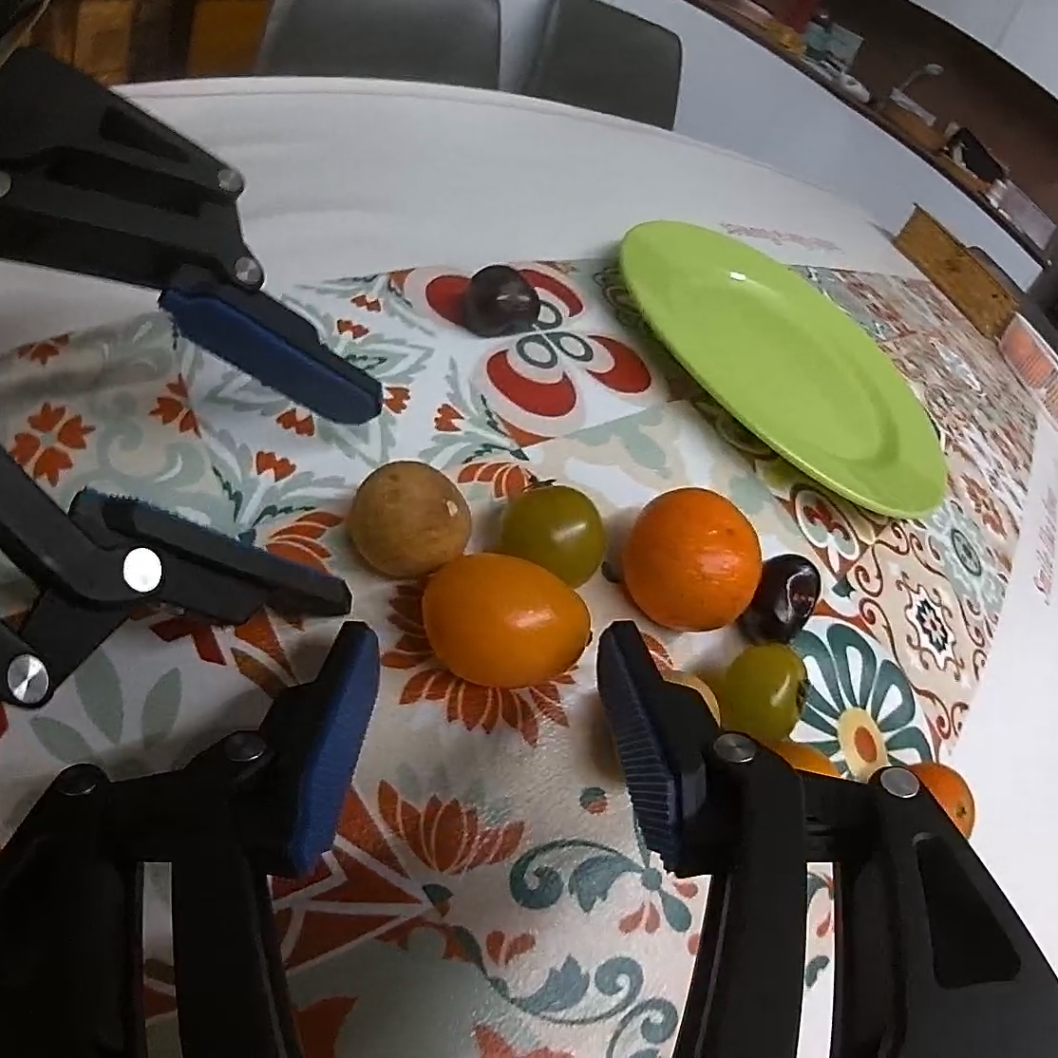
1. I'm wondering whether the oval orange fruit at <503, 622> is less wide than 0.08m.
yep
2. How far is the oval orange fruit at <503, 622> to the green plate at <766, 344>?
0.250m
